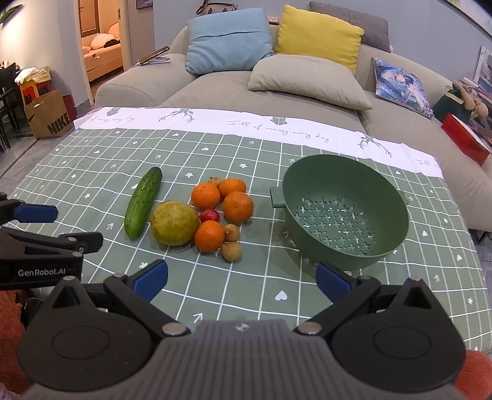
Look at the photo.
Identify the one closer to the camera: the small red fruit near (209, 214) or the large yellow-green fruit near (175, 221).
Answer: The large yellow-green fruit
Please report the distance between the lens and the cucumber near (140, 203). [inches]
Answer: 13.1 inches
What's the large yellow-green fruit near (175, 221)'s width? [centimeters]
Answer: 6.5 centimeters
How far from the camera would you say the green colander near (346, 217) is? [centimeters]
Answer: 37.0 centimeters
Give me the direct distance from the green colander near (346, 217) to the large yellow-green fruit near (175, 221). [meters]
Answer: 0.278 meters
